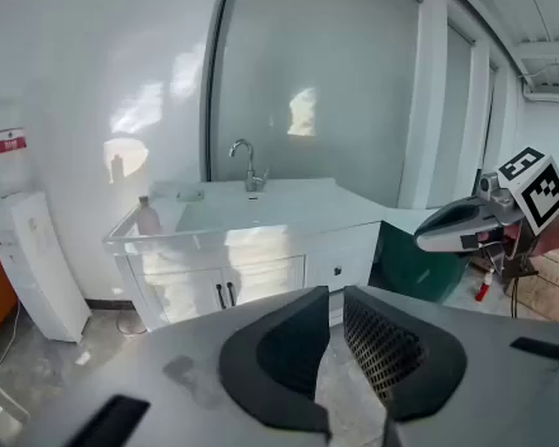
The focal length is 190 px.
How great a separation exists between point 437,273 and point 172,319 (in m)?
1.262

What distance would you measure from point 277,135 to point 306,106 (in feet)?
0.870

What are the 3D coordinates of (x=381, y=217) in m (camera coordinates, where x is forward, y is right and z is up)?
(0.733, 0.427, 0.015)

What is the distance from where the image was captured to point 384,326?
6.7 centimetres

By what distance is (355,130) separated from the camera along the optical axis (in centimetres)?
117.3

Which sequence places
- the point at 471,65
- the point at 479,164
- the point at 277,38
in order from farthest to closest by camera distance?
the point at 479,164 > the point at 471,65 > the point at 277,38

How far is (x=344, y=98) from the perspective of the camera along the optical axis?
1064mm

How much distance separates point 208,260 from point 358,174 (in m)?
1.173

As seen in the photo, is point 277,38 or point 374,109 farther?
point 374,109

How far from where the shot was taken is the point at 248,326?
7.8cm

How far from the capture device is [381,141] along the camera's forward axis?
49.17 inches

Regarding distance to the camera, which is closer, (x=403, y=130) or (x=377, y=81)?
(x=377, y=81)

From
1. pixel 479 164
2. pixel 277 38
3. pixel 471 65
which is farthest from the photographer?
pixel 479 164

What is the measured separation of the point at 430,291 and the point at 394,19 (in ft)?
6.711

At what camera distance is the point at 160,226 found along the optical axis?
2.167 feet

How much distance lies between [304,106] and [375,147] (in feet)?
2.126

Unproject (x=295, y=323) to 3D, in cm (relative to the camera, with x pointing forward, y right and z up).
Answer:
(8.6, 0.6, -4.6)

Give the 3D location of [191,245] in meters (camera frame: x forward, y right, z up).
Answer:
(0.574, -0.260, -0.068)

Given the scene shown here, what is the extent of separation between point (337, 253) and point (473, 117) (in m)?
2.326

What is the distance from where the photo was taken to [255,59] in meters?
0.882

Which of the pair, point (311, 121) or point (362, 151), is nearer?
point (311, 121)

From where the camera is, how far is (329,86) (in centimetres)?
101.6

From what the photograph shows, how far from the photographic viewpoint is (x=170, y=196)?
90.9 centimetres
